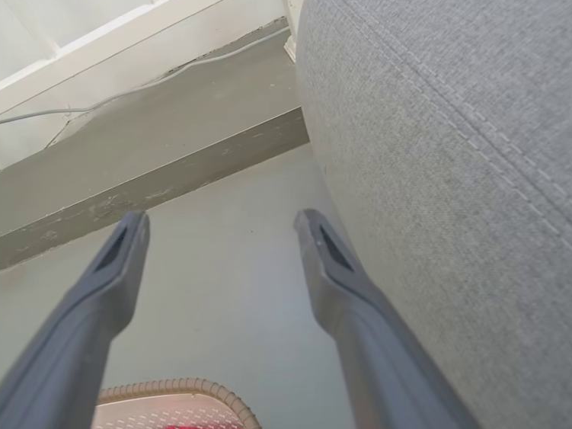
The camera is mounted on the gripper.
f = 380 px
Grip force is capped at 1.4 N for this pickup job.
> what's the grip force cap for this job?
The grip force is capped at 1.4 N.
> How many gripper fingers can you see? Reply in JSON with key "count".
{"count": 2}
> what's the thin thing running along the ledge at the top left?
a pale cable
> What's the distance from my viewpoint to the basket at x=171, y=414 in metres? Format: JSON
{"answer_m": 0.31}
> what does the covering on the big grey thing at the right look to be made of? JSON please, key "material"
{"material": "fabric"}
